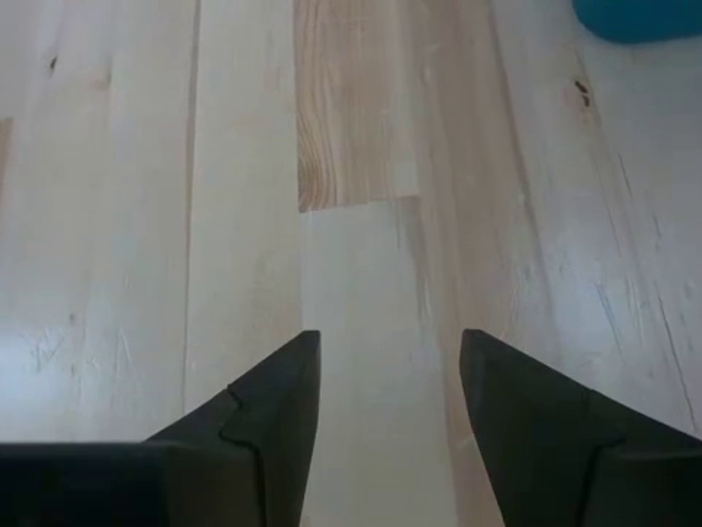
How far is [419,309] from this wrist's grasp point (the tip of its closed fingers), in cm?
4.6

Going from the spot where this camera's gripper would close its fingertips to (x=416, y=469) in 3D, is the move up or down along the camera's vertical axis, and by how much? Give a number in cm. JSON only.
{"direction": "down", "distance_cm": 4.1}

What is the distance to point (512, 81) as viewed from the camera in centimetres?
16.9

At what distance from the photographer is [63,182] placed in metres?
0.203

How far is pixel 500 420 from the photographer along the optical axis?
3.33 inches

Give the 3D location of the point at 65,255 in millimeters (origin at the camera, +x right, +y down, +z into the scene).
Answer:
(-116, -3, 192)

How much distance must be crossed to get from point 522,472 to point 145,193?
0.560ft

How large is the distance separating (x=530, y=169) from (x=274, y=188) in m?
0.090

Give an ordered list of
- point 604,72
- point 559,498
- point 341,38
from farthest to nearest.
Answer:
1. point 341,38
2. point 604,72
3. point 559,498

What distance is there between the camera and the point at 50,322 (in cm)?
18.4

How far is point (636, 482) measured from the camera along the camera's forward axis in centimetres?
5.2

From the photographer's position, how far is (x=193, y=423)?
0.064 meters

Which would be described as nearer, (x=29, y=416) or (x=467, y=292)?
(x=467, y=292)

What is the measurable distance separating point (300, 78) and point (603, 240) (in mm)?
126

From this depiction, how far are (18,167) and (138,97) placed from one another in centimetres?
6.4

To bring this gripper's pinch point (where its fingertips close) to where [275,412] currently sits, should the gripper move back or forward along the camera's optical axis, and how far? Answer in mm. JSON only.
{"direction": "back", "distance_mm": 42}

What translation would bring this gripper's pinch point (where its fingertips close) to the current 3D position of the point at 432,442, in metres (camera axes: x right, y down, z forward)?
(0.014, 0.034, 0.032)

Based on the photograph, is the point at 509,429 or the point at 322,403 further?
the point at 322,403

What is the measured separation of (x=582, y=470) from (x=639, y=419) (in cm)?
1.2

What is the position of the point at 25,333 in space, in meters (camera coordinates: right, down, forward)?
(-0.128, 0.027, 0.185)

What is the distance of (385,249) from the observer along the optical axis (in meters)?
0.162

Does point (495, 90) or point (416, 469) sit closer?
point (416, 469)

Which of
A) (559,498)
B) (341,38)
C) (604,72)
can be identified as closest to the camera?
(559,498)

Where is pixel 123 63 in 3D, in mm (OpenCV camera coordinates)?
(-103, -91, 215)

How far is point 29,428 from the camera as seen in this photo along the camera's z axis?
0.173 metres

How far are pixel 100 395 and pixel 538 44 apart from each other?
7.96 inches

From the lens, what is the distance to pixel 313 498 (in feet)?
0.474
